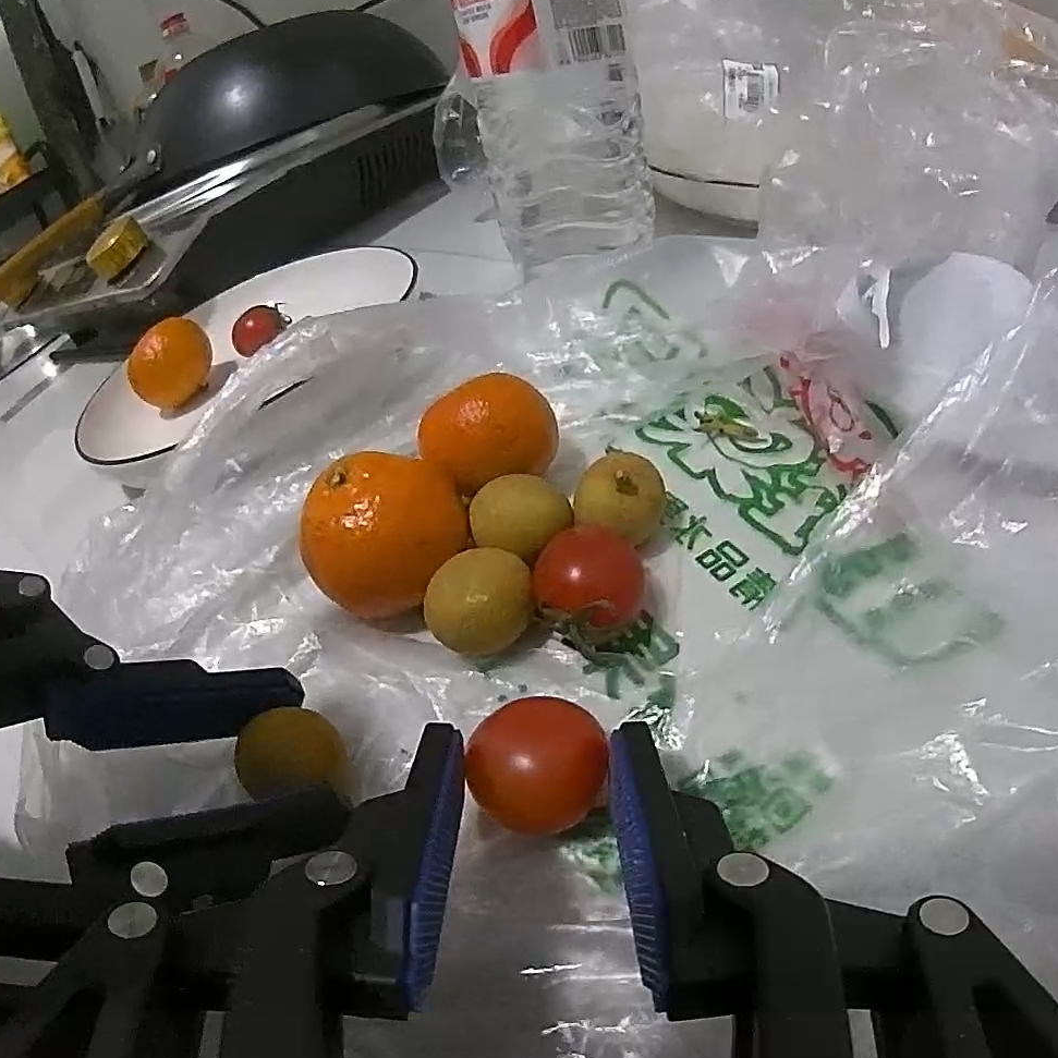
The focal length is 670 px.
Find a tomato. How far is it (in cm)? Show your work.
Pixel: (537, 764)
Opposite edges: (536, 696), (536, 836)
Size in pixels = 836 - 696 = 140 px
Actual size ≈ 2.6 cm
Distance = focal length * actual size / size in pixels = 670 * 2.6 / 140 = 12.4 cm
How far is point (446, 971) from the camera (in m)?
0.111
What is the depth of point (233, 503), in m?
0.189
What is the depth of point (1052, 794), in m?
0.082
